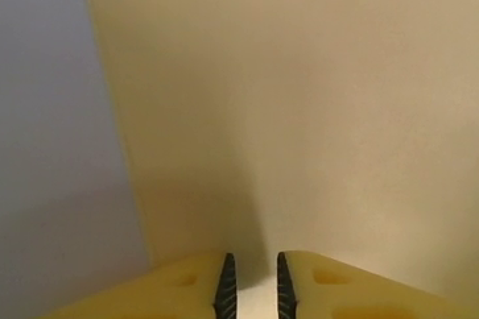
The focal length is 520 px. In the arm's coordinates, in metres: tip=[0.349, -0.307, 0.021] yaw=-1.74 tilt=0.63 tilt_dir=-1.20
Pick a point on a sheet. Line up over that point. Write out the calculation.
Sheet: pixel (347, 98)
Going straight down, the gripper lands at: (247, 266)
Offset right in the picture ≈ 0.022 m
Offset up in the picture ≈ 0.030 m
Picture right, in the arm's axes = (cos(yaw), sin(yaw)) = (cos(-1.74), sin(-1.74)) = (-0.168, -0.986)
Picture up, in the arm's axes = (-sin(yaw), cos(yaw)) = (0.986, -0.168)
Move = offset right × picture right + offset up × picture up = 0.022 × (-0.168, -0.986) + 0.030 × (0.986, -0.168) = (0.026, -0.027) m
Target = tip + move = (0.349, -0.307) + (0.026, -0.027) = (0.375, -0.334) m
Distance to move = √(0.026² + (-0.027)²) = 0.037 m
Lined up already (within 0.02 m)? 0.037 ≥ 0.02, so no
